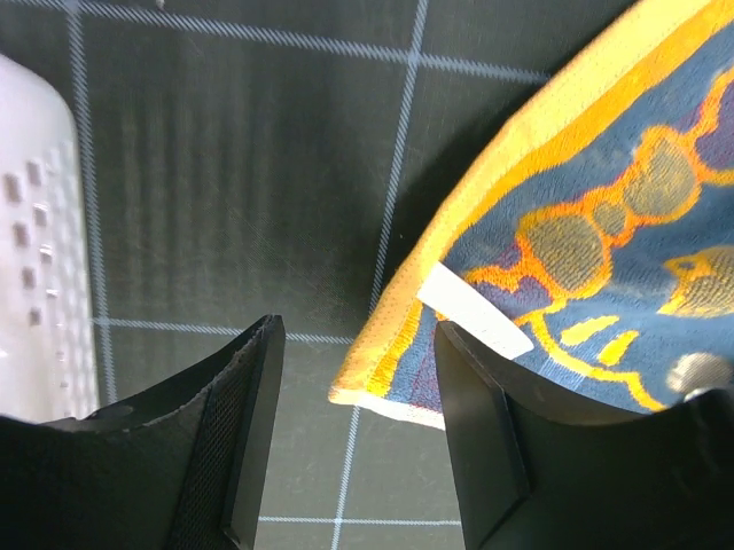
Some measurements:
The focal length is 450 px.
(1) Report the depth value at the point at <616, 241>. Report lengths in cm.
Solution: The point at <616, 241> sits about 17.0 centimetres away.
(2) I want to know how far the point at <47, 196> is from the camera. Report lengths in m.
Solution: 0.125 metres.
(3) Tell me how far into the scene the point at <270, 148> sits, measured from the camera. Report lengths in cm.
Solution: It's about 15.3 centimetres away.
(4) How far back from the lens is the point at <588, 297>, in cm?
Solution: It's about 17.6 centimetres away.
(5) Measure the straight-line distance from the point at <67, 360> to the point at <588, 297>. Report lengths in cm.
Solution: About 18.9 centimetres.
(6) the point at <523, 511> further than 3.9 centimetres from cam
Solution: Yes
